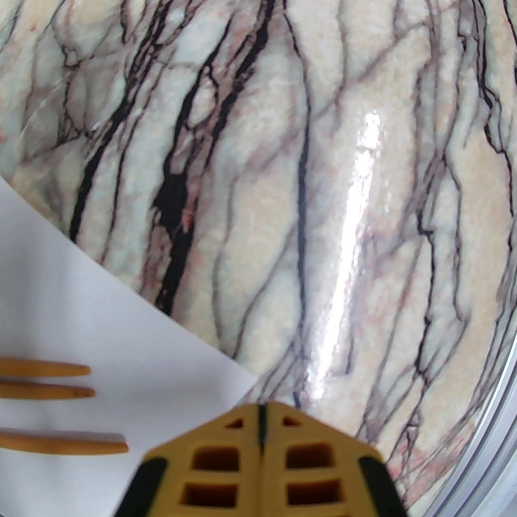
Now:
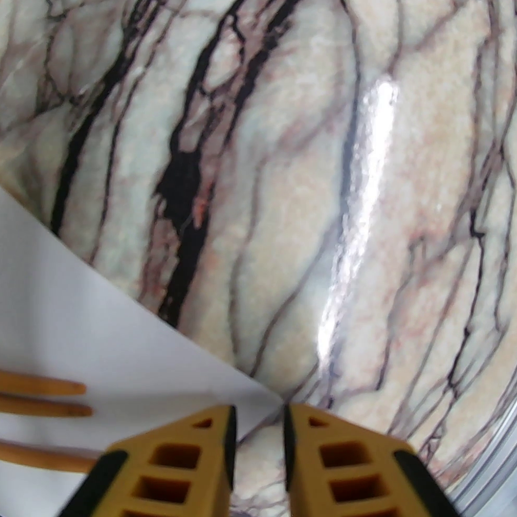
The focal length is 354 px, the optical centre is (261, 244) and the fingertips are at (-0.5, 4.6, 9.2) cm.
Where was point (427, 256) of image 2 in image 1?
[379, 252]
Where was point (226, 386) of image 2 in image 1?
[212, 367]
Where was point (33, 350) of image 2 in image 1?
[45, 338]
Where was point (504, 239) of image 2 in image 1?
[454, 236]
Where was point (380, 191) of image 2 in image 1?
[331, 199]
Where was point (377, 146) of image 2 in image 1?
[327, 163]
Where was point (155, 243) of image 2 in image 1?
[153, 246]
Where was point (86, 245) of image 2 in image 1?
[98, 248]
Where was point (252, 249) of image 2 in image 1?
[229, 249]
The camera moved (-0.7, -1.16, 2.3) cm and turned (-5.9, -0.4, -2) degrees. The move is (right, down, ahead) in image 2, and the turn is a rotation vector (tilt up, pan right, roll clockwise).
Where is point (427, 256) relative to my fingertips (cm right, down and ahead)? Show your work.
In image 1: (379, 252)
Lens distortion: too large to triangulate
Depth ≈ 9.6 cm
Right of the camera ≈ 5.0 cm
Down from the camera ≈ 0.4 cm
Offset = (right, down, depth) - fingertips = (5.0, 0.4, 9.6) - (-0.5, 4.6, 9.2) = (5.5, -4.2, 0.4) cm
Would closing now pinch that exact spot? no
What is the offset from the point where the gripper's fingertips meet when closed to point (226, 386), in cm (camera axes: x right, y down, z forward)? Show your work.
In image 1: (212, 367)
Lens distortion: small
With the camera's turn undone = (212, 367) rotated by (5.9, 0.4, 2) degrees = (212, 326)
Shift in y = 326 - 386 = -60 px
Pixels from centre = 326 - 244 = 82 px
Depth = (focal length * move down - pixels from centre * move ahead) / shift = (354 * (-1.16) - 82 * 2.3) / (-60) = (-410.64 - 188.6) / (-60) = -599.24 / (-60) = 10.0 cm
Right of the camera ≈ -1.1 cm
Down from the camera ≈ 4.3 cm
Offset = (right, down, depth) - fingertips = (-1.1, 4.3, 10.0) - (-0.5, 4.6, 9.2) = (-0.6, -0.3, 0.8) cm
Would closing now pinch that exact spot? maybe
